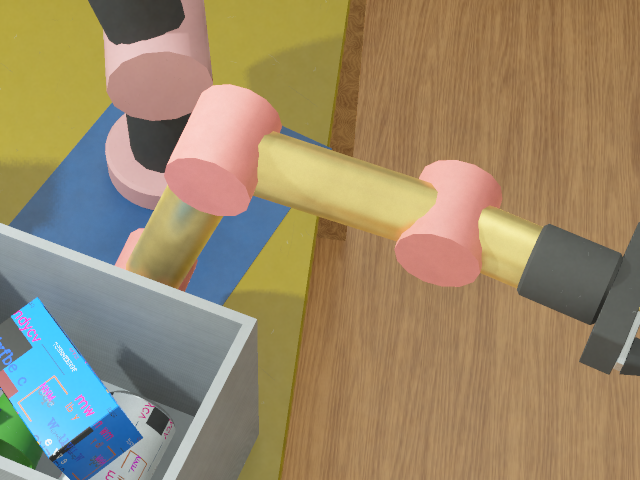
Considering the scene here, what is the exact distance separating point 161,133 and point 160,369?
0.855 feet

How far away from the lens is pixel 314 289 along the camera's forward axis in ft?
7.998

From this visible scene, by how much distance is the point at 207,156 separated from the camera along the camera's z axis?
0.978 metres

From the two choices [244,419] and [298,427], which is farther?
[298,427]

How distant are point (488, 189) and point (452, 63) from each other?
174.4 centimetres

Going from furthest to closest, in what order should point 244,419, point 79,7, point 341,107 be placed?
point 341,107 > point 79,7 > point 244,419

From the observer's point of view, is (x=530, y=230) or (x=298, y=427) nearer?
(x=530, y=230)

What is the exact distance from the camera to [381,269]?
2.467 meters

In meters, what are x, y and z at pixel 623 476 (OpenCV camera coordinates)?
(0.515, 0.401, 2.250)

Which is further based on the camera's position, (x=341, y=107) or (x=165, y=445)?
(x=341, y=107)

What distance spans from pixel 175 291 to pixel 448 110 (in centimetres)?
164.3

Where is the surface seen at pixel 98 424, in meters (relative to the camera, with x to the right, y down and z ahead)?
(-0.181, 0.150, 1.081)

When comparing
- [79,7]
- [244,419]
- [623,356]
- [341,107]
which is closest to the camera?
[623,356]

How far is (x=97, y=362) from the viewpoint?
1.279 metres

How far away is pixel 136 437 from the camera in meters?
1.136

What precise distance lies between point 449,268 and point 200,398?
325 mm

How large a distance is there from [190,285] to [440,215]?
0.427m

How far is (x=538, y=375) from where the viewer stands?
2.353 meters

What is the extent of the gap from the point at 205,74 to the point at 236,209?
0.288m

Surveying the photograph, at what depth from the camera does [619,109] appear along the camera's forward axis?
8.857 ft

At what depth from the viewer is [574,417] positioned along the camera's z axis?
2309 mm

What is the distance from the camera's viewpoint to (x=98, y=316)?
3.926 ft

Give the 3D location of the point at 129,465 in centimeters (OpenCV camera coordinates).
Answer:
(-17.1, 20.2, 118.8)
